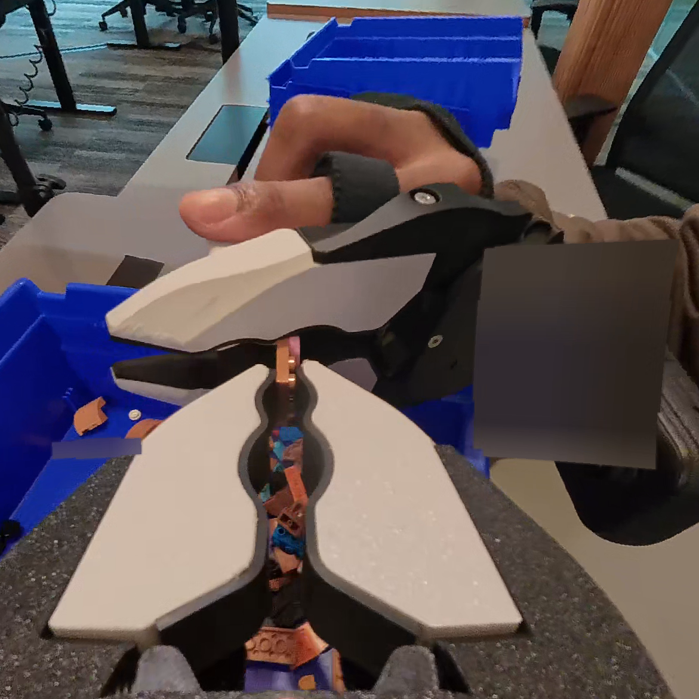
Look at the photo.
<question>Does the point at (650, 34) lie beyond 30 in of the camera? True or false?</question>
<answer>true</answer>
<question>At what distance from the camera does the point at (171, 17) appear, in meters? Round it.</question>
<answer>The camera is 4.29 m from the point at (171, 17).</answer>
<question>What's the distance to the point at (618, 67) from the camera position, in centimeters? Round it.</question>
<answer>Somewhere near 153 cm.</answer>
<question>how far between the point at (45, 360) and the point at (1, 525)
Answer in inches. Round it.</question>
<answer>That's roughly 4 in.</answer>
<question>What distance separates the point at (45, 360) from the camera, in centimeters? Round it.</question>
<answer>Roughly 30 cm from the viewpoint.</answer>
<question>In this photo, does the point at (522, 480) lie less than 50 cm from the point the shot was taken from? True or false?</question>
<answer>true</answer>
